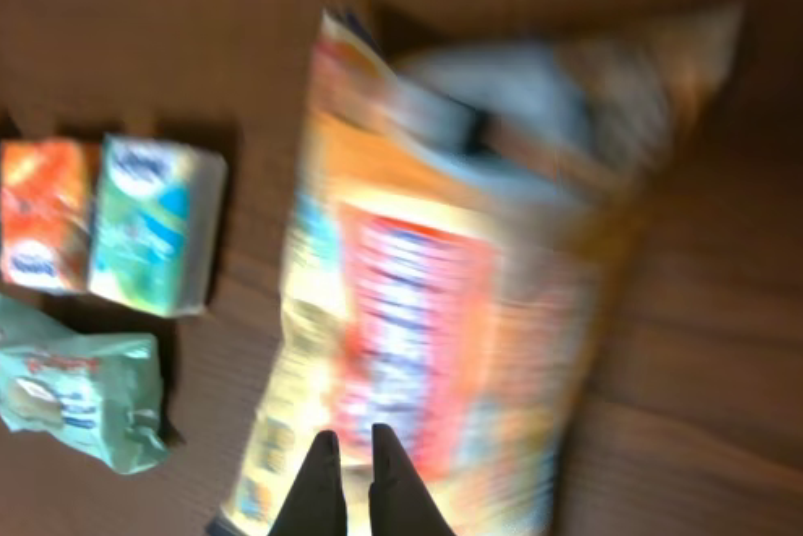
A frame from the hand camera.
How long is the orange pack at (44, 166) (mm)? Approx. 73 mm
